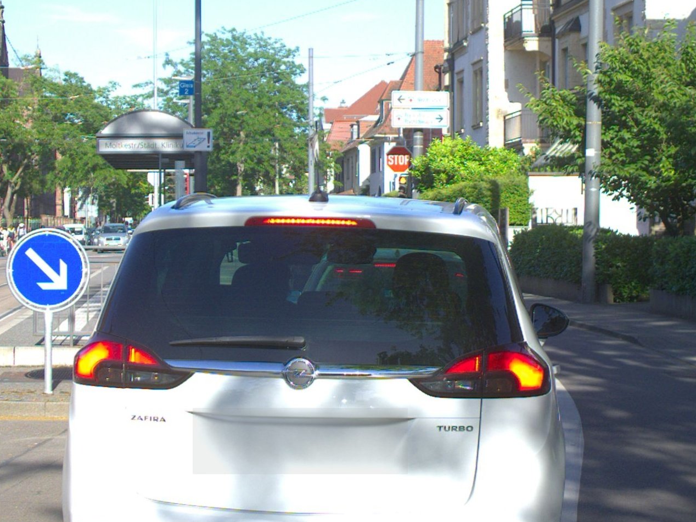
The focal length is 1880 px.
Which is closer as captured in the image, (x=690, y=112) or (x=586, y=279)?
(x=690, y=112)

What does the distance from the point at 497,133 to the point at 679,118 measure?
3813cm

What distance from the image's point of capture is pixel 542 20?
6375 cm

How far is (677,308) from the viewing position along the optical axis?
30.7 meters

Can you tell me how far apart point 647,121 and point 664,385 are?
16.8 m

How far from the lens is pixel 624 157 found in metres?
34.9

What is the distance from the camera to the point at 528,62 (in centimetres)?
6708

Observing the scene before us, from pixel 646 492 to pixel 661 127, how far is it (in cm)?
2309

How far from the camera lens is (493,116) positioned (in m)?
70.4

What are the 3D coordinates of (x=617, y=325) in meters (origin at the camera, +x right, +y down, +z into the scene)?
(3.99, 0.94, 28.00)

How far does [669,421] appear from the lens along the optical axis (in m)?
15.4

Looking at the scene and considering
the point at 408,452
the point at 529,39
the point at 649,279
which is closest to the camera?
the point at 408,452

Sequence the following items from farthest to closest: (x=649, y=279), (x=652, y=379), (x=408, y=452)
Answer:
(x=649, y=279) > (x=652, y=379) > (x=408, y=452)

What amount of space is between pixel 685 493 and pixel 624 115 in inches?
955

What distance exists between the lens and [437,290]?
20.8ft

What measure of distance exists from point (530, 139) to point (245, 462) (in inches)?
2417

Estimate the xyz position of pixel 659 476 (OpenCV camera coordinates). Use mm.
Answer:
(1979, 1362, 12039)

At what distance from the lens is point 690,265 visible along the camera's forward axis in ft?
97.2

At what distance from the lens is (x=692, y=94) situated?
31.0 meters

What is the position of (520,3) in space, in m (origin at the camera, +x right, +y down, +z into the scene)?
(6.13, -9.08, 67.00)

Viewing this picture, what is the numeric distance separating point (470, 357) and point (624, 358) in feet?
52.8

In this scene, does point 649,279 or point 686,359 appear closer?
point 686,359

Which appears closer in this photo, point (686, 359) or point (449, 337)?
point (449, 337)
